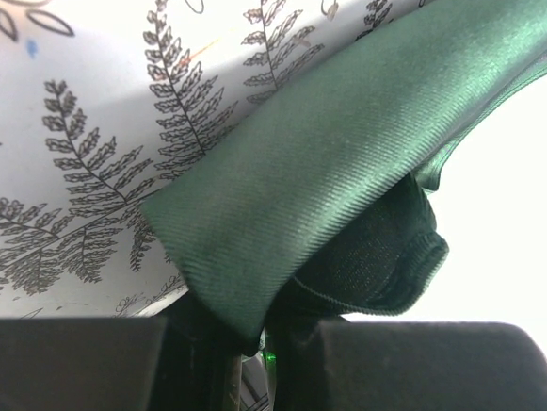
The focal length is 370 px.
Pixel x=295, y=311 sits 8cm from the camera.
Pixel x=241, y=21 appears at a camera distance of 6cm.
Pixel x=156, y=75 has a depth from the camera of 6cm.
The z-distance from the camera to pixel x=265, y=29 is 7cm.
Pixel x=169, y=88 appears at a camera distance of 6cm.
Pixel x=31, y=295 sits 8cm from the camera.
